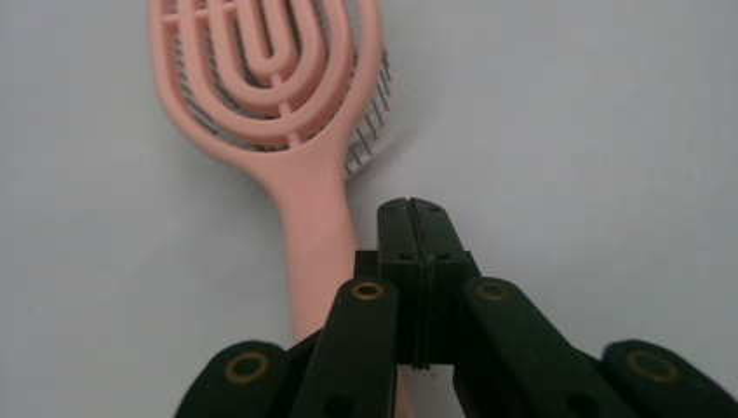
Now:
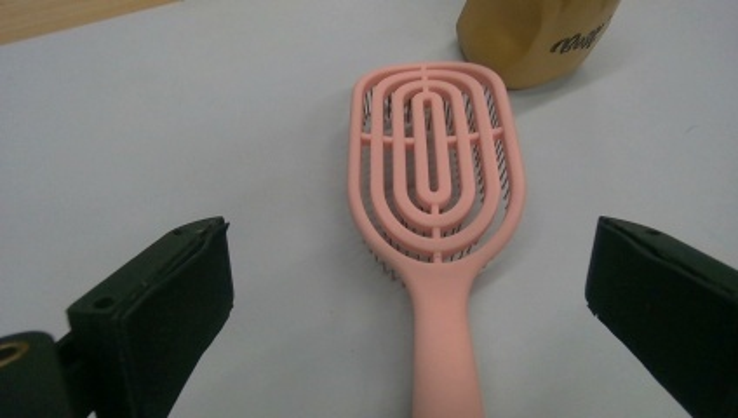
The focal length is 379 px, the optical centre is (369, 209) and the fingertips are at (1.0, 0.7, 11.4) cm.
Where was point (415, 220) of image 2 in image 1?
[254, 103]
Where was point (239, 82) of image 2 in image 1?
out of view
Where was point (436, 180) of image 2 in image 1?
[269, 43]
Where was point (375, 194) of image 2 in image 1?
[195, 87]
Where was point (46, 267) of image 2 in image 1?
out of view
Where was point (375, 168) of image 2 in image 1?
[188, 54]
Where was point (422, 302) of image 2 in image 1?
[282, 199]
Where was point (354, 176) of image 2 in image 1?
[161, 72]
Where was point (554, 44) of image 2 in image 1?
out of view
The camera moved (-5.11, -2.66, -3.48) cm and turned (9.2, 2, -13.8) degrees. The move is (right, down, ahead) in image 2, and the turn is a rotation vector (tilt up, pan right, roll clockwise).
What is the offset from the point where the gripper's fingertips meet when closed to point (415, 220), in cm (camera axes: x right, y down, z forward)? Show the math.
Match in image 1: (254, 103)
Lens distortion: small
With the camera's turn undone = (254, 103) rotated by (-9.2, -2, 13.8) degrees = (265, 140)
Shift in x = 265 - 415 = -150 px
Pixels from centre = 265 - 369 = -104 px
Depth = (focal length · move right - pixels from centre · move ahead) / shift = (379 · (-5.11) - (-104) · (-3.48)) / (-150) = (-1936.69 - 361.92) / (-150) = -2298.61 / (-150) = 15.3 cm
Right of the camera = (x - centre x) · depth / focal length = (415 - 369) · 15.3 / 379 = 1.9 cm
Down from the camera = (y - centre y) · depth / focal length = (220 - 209) · 15.3 / 379 = 0.4 cm
From the fingertips = (right, down, depth) - fingertips = (1.9, 0.4, 15.3) - (1.0, 0.7, 11.4) = (0.9, -0.3, 3.9) cm
Is that point where the fingertips would close? no
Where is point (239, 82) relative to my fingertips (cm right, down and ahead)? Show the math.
Match in image 1: out of view, so can't triangulate
Estimated depth ≈ 22.9 cm
Right of the camera = (x - centre x) · depth / focal length = (239 - 369) · 22.9 / 379 = -7.9 cm
Down from the camera = (y - centre y) · depth / focal length = (82 - 209) · 22.9 / 379 = -7.7 cm
From the fingertips = (right, down, depth) - fingertips = (-7.9, -7.7, 22.9) - (1.0, 0.7, 11.4) = (-8.9, -8.4, 11.5) cm
Is that point where the fingertips would close? no
